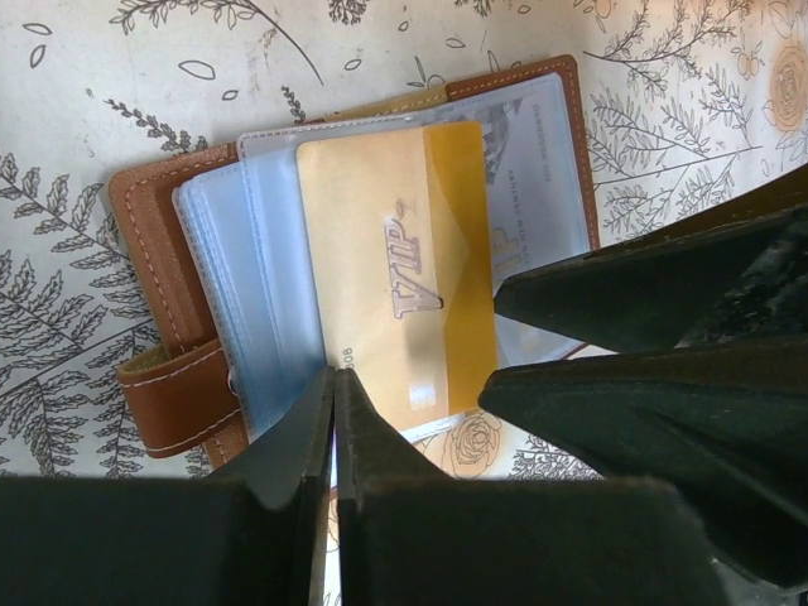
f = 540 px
> Can u tell how long the gold credit card is
Report lengths in millimetres. Roughly is fine.
About 85 millimeters
> From where the camera stands, is the gold credit card or the brown card holder closer?
The brown card holder
> Distance from the gold credit card at (390,183) to the brown card holder at (174,378), in millimetres? Roughly is fine.
About 74 millimeters
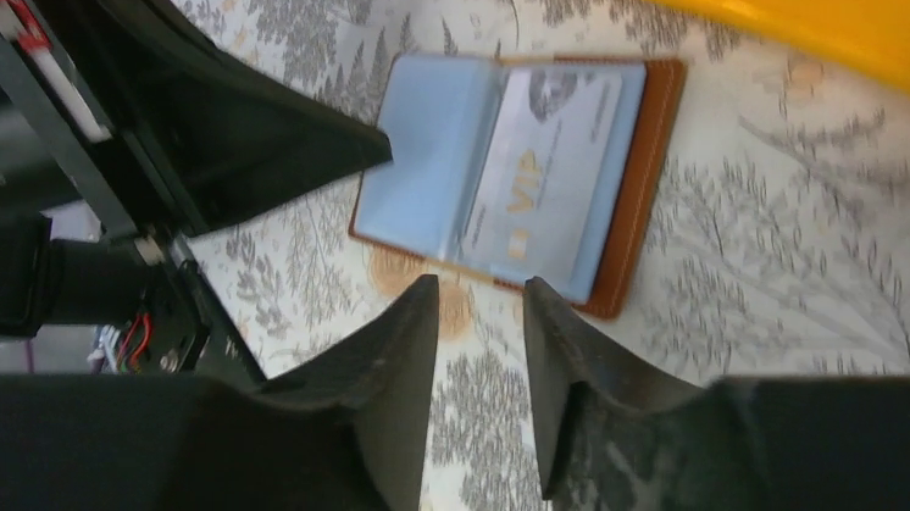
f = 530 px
> Can u tell how long the silvery-grey credit card is
Report lengths in millimetres. Roughly is fine.
About 87 millimeters
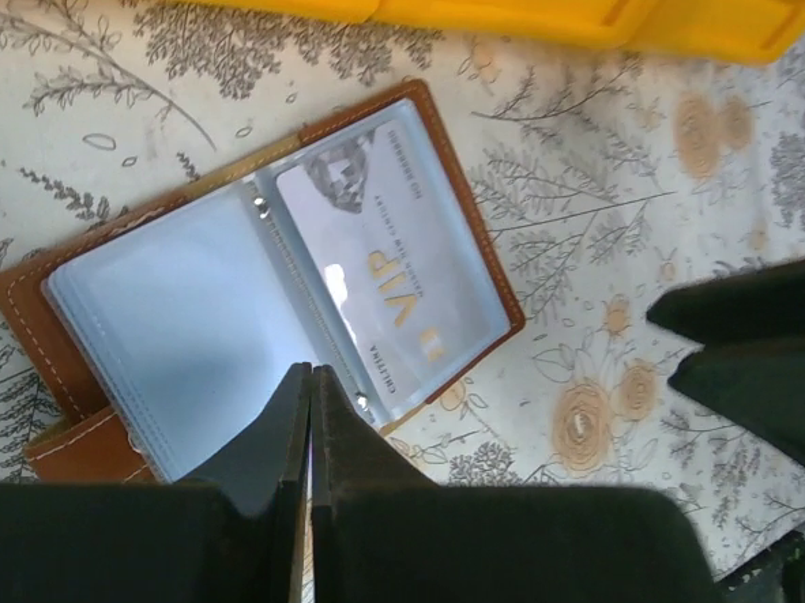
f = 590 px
> Can u tell how long the card at (376,215) is
Report lengths in millimetres. Roughly is fine.
About 91 millimeters
